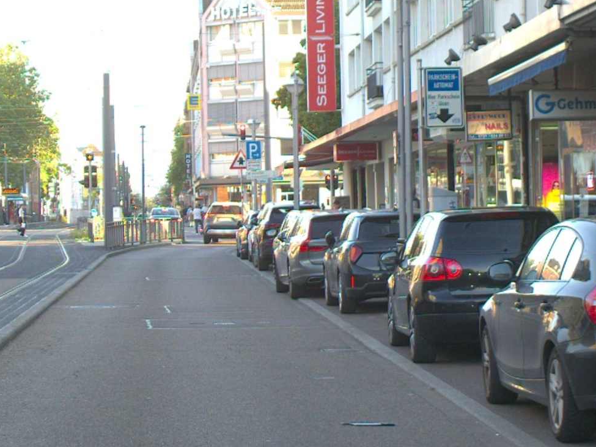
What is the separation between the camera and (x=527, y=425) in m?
14.8

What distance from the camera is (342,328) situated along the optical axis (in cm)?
2705

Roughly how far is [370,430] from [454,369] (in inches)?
210

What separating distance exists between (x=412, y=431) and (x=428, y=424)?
1.64 feet

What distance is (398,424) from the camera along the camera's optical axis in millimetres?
15068

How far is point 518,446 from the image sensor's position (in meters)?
13.8

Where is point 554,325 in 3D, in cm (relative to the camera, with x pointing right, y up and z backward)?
(157, -62, -1293)

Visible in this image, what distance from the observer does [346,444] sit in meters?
13.7

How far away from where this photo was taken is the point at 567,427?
43.7ft

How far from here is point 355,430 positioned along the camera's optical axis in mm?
14564

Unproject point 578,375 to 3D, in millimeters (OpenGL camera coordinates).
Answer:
(1762, -946, -13270)

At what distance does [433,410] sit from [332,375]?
11.1 ft

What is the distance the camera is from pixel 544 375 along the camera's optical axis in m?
14.3

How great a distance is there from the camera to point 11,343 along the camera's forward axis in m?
22.7

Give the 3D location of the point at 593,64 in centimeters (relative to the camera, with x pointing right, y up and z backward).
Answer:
(410, 220, -2937)
